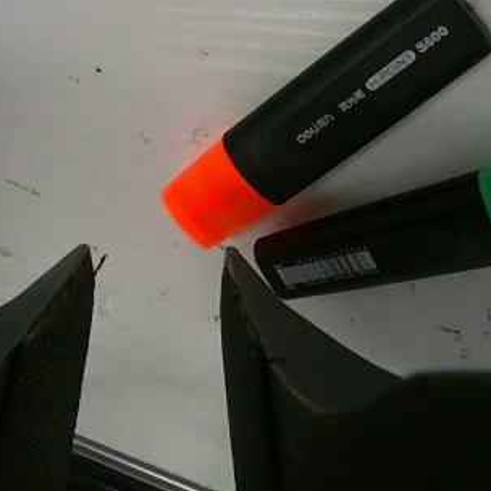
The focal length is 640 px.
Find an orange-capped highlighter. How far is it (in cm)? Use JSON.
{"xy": [428, 37], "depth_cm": 14.9}
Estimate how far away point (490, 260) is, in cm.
16.5
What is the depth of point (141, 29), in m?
0.196
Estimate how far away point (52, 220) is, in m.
0.255
